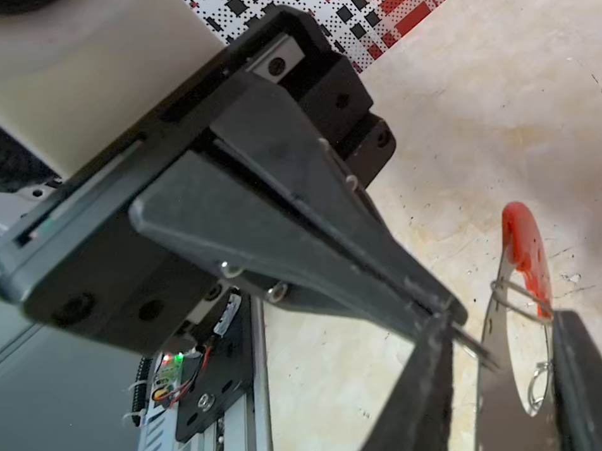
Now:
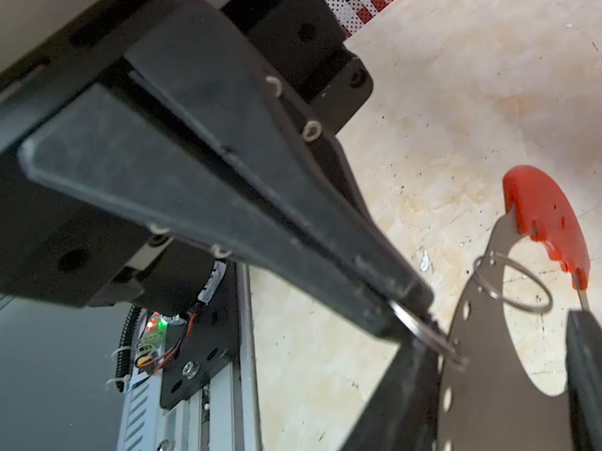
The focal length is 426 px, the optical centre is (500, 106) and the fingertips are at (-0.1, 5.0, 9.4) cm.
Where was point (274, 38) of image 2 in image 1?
[317, 106]
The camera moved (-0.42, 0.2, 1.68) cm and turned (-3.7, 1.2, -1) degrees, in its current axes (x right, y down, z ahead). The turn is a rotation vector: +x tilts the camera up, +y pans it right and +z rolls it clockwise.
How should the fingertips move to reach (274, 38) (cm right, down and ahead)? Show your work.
Same point in image 1: (317, 106)
Lens distortion: small, but non-square pixels can throw off triangulation
Estimated depth ≈ 13.1 cm
Right of the camera = (x - centre x) × depth / focal length = (274 - 500) × 13.1 / 426 = -6.9 cm
Down from the camera = (y - centre y) × depth / focal length = (38 - 106) × 13.1 / 426 = -2.1 cm
Offset = (right, down, depth) - fingertips = (-6.9, -2.1, 13.1) - (-0.1, 5.0, 9.4) = (-6.8, -7.1, 3.7) cm
If I closed now, would that point be between the fingertips? no
